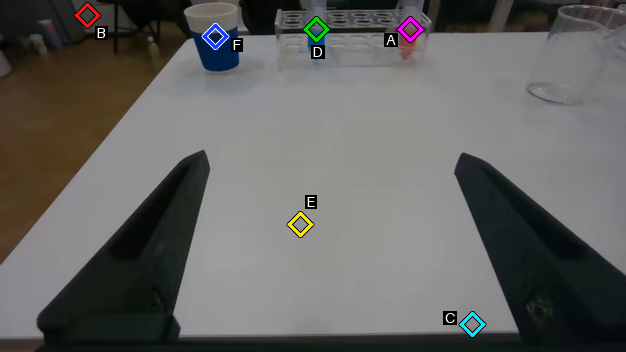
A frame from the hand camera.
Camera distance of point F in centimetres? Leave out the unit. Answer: 45.7
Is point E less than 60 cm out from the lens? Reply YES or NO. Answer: YES.
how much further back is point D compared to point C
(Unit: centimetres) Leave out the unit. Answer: 26.2
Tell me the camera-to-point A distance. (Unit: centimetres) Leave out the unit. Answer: 48.2
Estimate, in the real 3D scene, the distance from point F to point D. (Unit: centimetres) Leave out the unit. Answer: 14.9
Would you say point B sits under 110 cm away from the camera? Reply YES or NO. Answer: NO.
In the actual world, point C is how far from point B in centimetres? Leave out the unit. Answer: 343.3
